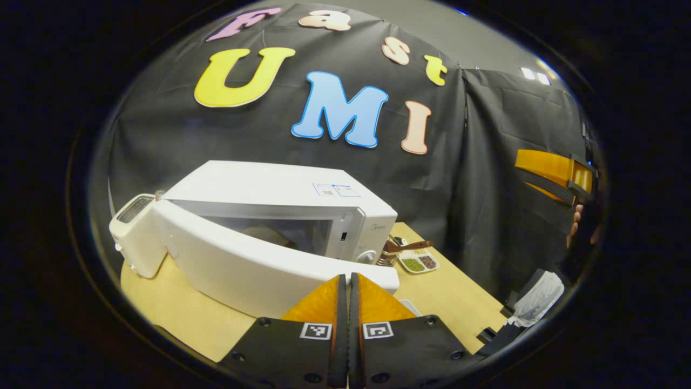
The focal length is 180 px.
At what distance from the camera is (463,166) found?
32.22 inches

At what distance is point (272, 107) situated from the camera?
466 mm

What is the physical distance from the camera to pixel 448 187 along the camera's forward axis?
0.89 metres

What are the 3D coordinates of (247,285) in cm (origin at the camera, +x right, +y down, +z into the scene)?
(-10.6, 10.7, 14.1)

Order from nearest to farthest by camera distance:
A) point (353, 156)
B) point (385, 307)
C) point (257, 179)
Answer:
point (385, 307) → point (257, 179) → point (353, 156)

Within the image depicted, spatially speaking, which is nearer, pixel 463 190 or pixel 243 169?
pixel 243 169

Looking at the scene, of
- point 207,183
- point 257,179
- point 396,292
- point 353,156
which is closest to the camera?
point 207,183

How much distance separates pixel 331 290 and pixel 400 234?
2.192ft

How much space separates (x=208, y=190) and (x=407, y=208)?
86.7 centimetres

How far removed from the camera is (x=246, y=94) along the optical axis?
39.8cm

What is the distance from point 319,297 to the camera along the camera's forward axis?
0.10 m

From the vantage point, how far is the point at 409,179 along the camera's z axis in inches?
32.18

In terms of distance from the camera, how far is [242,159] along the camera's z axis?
492 millimetres

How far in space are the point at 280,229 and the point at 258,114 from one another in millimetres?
428

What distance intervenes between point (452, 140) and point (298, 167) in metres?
0.87

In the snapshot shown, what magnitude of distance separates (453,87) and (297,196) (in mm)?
1131

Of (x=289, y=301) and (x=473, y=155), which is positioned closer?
(x=289, y=301)

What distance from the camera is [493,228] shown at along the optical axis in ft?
2.40

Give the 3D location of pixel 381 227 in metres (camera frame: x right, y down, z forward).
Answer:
(0.067, 0.064, 0.318)

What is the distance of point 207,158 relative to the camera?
417mm

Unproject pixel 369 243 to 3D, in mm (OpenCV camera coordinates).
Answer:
(46, 104, 331)

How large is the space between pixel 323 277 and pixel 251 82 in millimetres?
643

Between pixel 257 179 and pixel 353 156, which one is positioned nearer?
pixel 257 179
